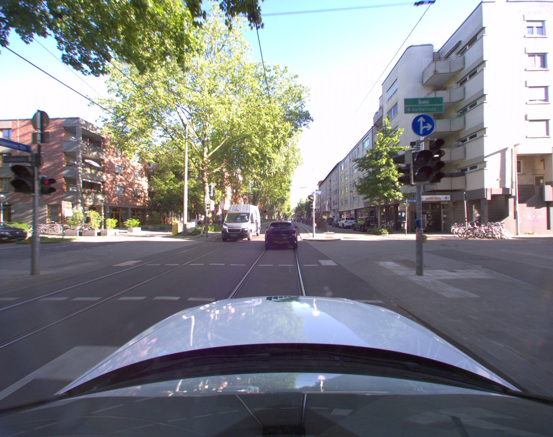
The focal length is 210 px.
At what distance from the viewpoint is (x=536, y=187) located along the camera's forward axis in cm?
1698

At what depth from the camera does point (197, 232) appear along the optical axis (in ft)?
64.4

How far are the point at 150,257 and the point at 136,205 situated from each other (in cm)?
3194

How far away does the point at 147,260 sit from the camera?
312 inches

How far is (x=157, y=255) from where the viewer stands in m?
8.90

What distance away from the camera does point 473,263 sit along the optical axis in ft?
21.4

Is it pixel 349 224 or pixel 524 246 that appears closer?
pixel 524 246

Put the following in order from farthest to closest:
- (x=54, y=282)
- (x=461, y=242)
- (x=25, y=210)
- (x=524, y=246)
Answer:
1. (x=25, y=210)
2. (x=461, y=242)
3. (x=524, y=246)
4. (x=54, y=282)

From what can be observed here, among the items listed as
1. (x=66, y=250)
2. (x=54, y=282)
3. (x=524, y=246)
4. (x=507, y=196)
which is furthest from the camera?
(x=507, y=196)

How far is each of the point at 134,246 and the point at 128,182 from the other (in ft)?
88.4

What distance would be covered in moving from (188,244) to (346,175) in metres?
40.1

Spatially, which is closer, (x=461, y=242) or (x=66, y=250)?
(x=66, y=250)

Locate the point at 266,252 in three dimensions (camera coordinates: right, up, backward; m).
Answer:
(-0.64, -1.60, -9.44)

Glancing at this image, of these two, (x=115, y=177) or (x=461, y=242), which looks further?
(x=115, y=177)

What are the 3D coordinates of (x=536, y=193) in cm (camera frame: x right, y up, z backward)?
(2101, 195, -1696)

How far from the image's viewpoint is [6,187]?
1032 inches

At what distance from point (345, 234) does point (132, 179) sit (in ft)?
113

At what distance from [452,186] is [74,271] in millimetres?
25992

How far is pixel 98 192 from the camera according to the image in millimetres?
27807

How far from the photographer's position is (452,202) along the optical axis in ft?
66.5

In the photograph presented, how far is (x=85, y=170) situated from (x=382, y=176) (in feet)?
113

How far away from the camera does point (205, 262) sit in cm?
726

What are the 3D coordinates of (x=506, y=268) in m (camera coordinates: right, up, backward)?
(6.28, -1.41, -5.75)
